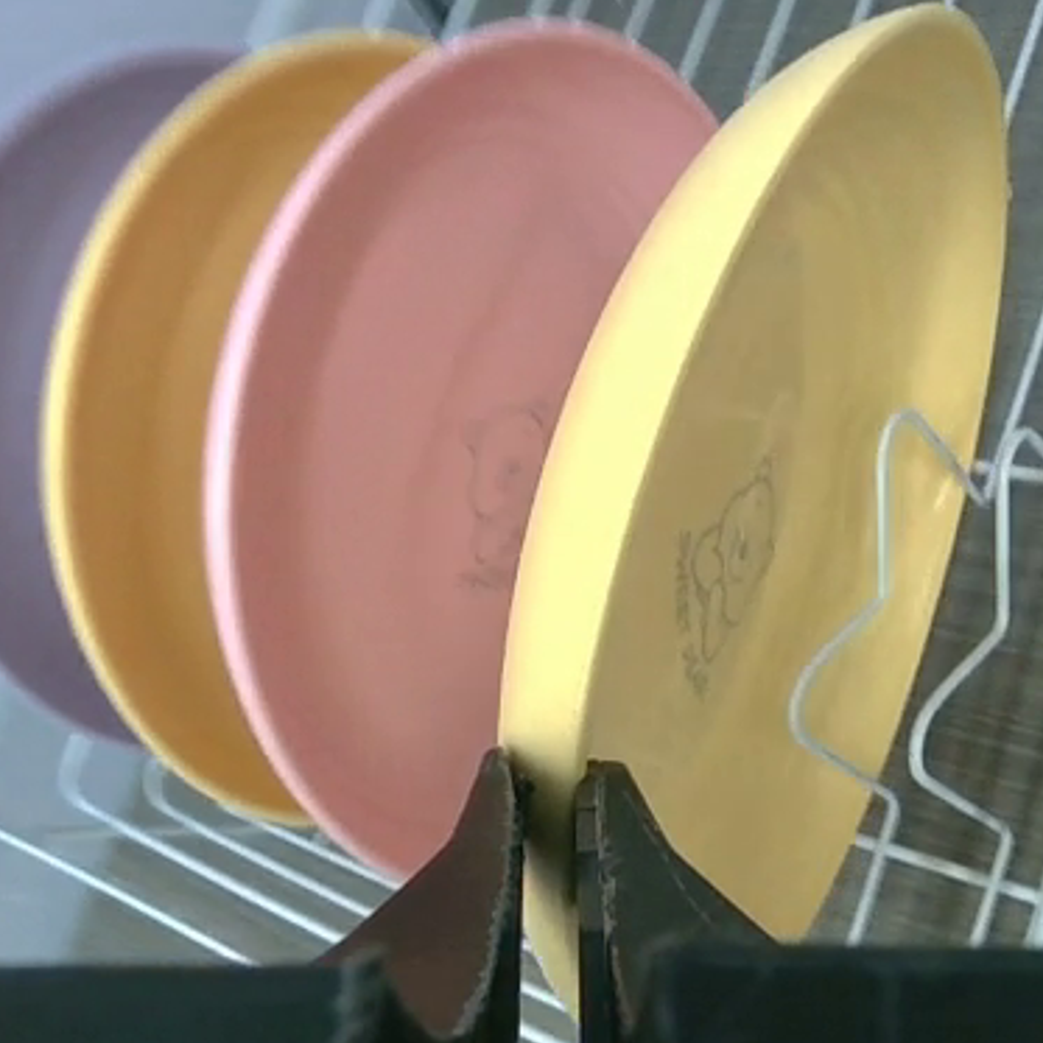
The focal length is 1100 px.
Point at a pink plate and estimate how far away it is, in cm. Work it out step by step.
Location: (448, 250)
Edge pixels: (277, 767), (544, 24)
Size in the image = sqrt((544 - 277)^2 + (767 - 24)^2) = 790 px
True size: about 15.6 cm
Distance from the camera = focal length * true size / size in the image = 1100 * 15.6 / 790 = 21.7 cm
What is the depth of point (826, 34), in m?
0.381
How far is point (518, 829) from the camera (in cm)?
12.0
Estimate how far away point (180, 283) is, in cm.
23.7
